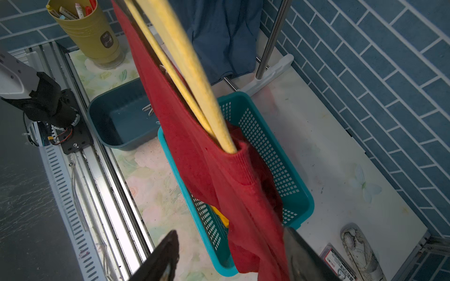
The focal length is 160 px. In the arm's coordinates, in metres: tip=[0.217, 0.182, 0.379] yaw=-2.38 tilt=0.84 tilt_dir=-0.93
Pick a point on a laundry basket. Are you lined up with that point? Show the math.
Laundry basket: at (239, 111)
Going straight down, the gripper lands at: (210, 217)
Offset right in the image ≈ 0.078 m
Offset up in the image ≈ 0.280 m
Image right, in the arm's axes = (cos(yaw), sin(yaw)) = (cos(-2.38), sin(-2.38)) = (-0.724, -0.690)
Image up, in the arm's axes = (-sin(yaw), cos(yaw)) = (0.690, -0.724)
Move = offset right × image right + offset up × image up = 0.078 × (-0.724, -0.690) + 0.280 × (0.690, -0.724) = (0.137, -0.257) m
New position = tip + move = (0.217, 0.182) + (0.137, -0.257) = (0.354, -0.075) m
Distance to move = √(0.137² + (-0.257)²) = 0.291 m
Lined up (within 0.02 m)? 0.291 ≥ 0.02, so no
